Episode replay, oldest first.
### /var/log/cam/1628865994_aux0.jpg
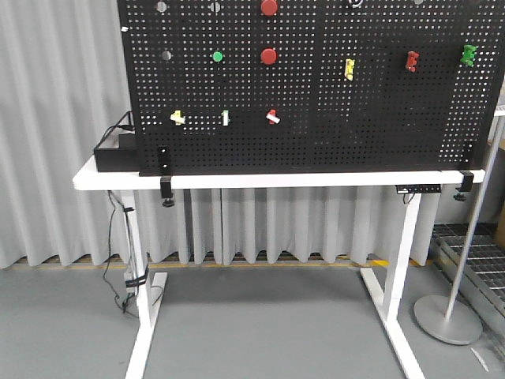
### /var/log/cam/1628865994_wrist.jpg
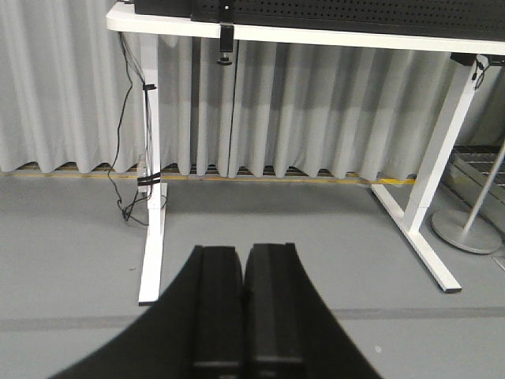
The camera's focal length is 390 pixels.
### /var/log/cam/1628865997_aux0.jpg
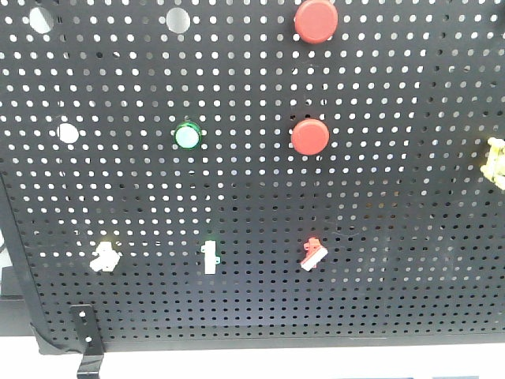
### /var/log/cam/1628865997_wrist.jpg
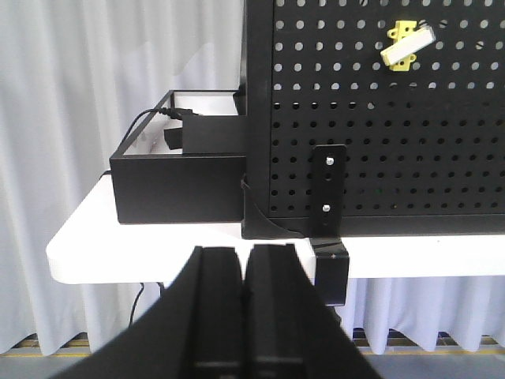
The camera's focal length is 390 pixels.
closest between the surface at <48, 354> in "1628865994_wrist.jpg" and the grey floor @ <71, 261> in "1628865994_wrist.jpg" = the surface at <48, 354> in "1628865994_wrist.jpg"
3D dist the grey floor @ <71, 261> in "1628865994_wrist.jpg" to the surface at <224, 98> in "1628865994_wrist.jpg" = 0.87 meters
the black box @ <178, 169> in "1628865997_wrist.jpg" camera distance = 0.38 meters
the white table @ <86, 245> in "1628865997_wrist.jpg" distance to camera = 0.37 meters
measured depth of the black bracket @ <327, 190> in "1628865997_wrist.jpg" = 0.35 meters
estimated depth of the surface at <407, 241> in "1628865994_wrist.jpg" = 1.62 meters
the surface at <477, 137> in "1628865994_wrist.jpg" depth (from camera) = 2.23 meters
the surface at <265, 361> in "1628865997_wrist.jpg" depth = 0.07 meters
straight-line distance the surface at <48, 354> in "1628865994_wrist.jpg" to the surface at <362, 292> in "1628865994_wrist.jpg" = 0.99 meters
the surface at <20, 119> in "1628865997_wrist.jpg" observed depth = 0.94 meters
